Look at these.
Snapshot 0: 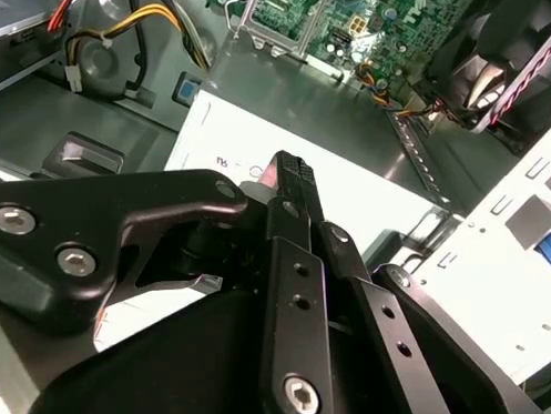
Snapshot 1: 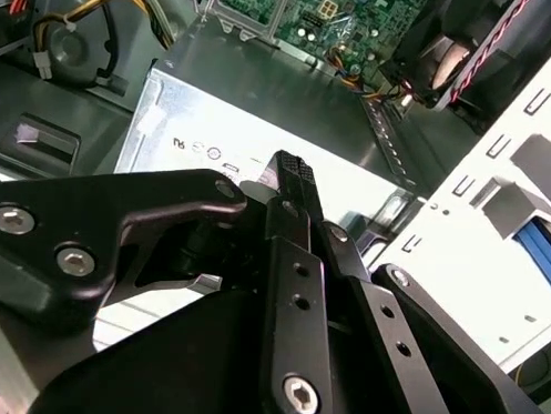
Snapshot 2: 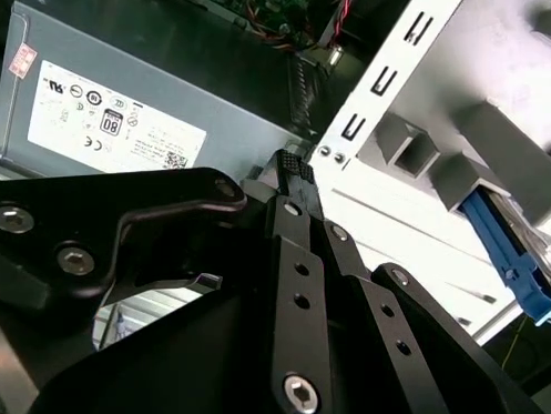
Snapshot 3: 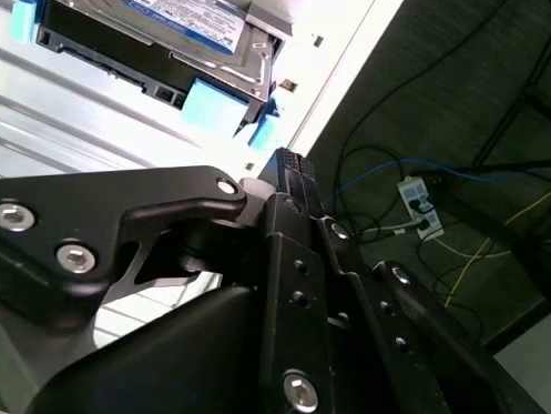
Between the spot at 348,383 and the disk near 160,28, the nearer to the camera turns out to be the spot at 348,383.
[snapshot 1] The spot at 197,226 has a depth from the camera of 10.6 centimeters.
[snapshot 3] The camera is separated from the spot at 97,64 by 18.9 centimeters.
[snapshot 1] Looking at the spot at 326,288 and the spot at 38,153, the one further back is the spot at 38,153.
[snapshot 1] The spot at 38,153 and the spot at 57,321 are 17.6 centimeters apart.
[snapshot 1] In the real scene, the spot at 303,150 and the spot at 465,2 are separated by 10.6 centimeters, point to point.
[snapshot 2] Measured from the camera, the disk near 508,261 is 29.5 centimeters away.
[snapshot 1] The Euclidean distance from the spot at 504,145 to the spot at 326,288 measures 12.6 centimeters.
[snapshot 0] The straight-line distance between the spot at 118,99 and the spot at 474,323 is 43.7 centimeters.
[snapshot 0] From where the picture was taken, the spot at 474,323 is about 49.6 centimeters away.
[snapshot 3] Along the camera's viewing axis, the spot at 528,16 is 109.4 centimeters out.
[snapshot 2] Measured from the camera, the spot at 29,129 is 20.2 centimeters away.
